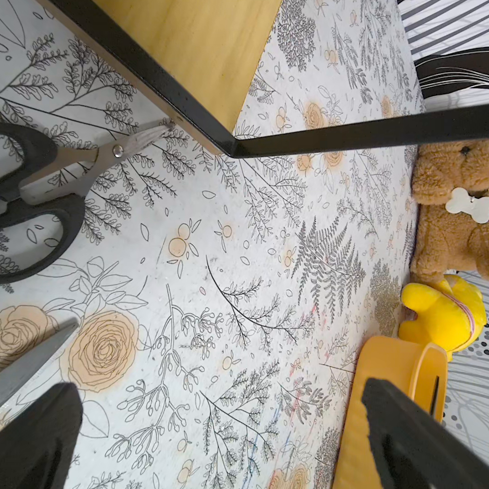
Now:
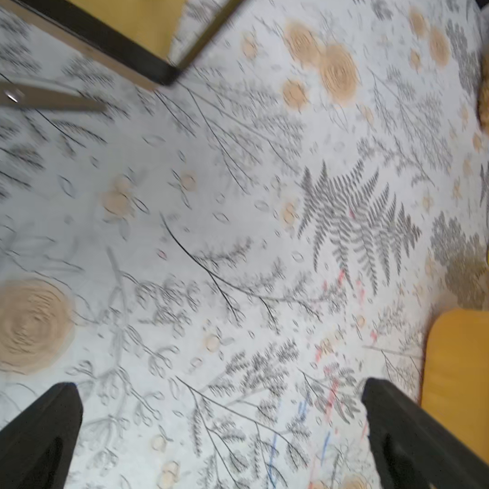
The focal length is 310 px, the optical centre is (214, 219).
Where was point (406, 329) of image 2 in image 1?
[346, 350]
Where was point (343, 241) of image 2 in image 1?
[318, 280]
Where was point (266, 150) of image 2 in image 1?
[280, 206]
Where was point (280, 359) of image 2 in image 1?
[268, 375]
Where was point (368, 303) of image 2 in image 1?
[326, 330]
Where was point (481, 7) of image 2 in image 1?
[424, 98]
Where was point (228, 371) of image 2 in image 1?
[234, 386]
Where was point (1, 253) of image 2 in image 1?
[91, 289]
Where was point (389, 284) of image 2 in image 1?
[341, 315]
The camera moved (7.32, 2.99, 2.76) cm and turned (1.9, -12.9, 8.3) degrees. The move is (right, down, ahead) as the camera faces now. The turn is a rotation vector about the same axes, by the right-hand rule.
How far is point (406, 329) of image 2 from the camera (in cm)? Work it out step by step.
In image 1: (346, 350)
Lens distortion: small, but non-square pixels can throw off triangulation
Depth ≈ 27.7 cm
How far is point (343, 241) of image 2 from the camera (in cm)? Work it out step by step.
In image 1: (318, 280)
Lens distortion: small
Corrected for the turn = (318, 280) rotated by (-1.9, 12.9, -8.3) degrees = (414, 275)
Parallax in x = 414 - 343 = 71 px
Pixels from centre = 414 - 214 = 200 px
Depth = (focal length · move right - pixels from centre · move ahead) / parallax = (310 · 7.32 - 200 · 2.76) / 71 = (2269.2 - 552) / 71 = 1717.2 / 71 = 24.2 cm
